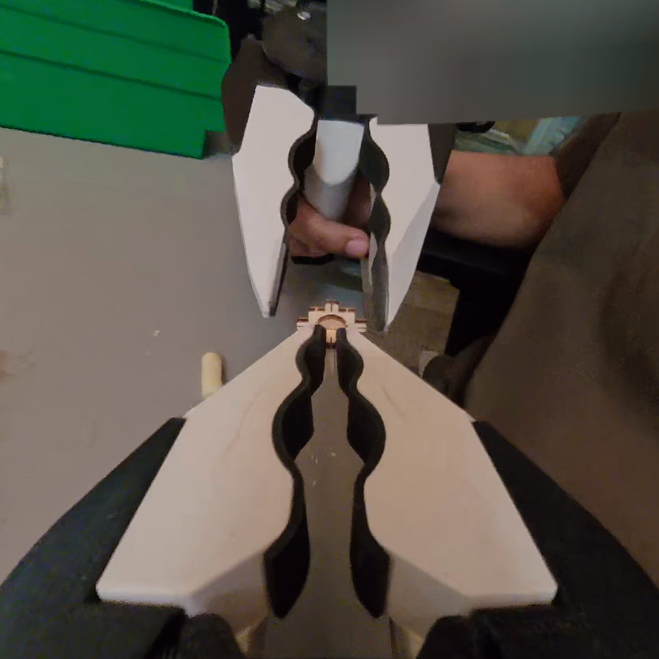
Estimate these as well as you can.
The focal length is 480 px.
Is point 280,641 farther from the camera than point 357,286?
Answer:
No.
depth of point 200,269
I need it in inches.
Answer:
11.9
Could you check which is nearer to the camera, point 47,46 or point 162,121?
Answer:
point 47,46
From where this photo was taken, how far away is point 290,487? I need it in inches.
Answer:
3.1
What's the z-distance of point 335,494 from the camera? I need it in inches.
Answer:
8.1
